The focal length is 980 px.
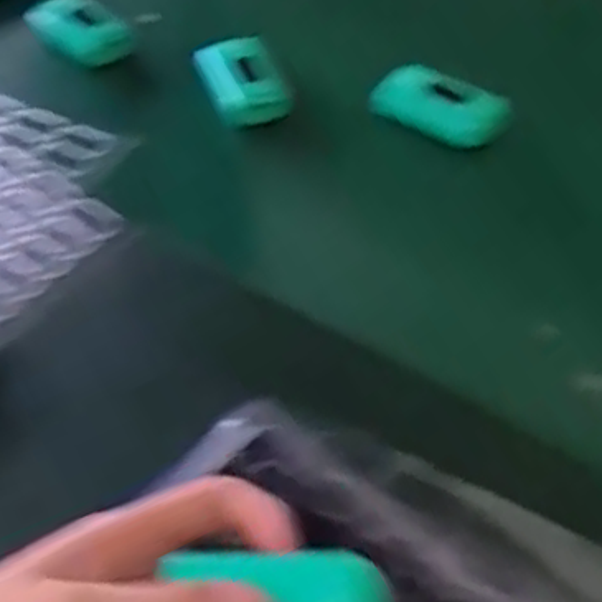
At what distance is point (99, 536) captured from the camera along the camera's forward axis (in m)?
0.311

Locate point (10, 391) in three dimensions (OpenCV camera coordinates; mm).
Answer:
(-130, 40, 445)

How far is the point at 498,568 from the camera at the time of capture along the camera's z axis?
377mm

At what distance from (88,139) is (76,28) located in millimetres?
115

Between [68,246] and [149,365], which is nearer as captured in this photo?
[149,365]

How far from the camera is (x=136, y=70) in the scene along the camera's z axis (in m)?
0.633

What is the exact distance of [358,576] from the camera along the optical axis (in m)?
0.286

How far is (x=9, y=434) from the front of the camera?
1.477ft

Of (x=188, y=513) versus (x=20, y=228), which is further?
(x=20, y=228)

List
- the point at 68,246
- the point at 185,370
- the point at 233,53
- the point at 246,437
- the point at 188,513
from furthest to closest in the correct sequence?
the point at 233,53
the point at 68,246
the point at 185,370
the point at 246,437
the point at 188,513

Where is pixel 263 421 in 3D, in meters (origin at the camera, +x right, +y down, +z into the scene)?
(-0.016, 0.050, 0.416)

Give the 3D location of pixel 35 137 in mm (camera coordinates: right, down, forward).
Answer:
(-151, -93, 555)

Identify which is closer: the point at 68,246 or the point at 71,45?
the point at 68,246

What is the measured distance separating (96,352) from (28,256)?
3.21 inches

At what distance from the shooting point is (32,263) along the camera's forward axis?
0.498 meters

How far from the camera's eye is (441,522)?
0.386 metres

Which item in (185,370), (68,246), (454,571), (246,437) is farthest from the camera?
(68,246)

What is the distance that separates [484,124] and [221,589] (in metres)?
0.356

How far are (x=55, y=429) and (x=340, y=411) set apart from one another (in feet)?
0.427

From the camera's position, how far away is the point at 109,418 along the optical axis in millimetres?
458

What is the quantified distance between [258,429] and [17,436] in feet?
0.382

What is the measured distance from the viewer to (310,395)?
1.499ft
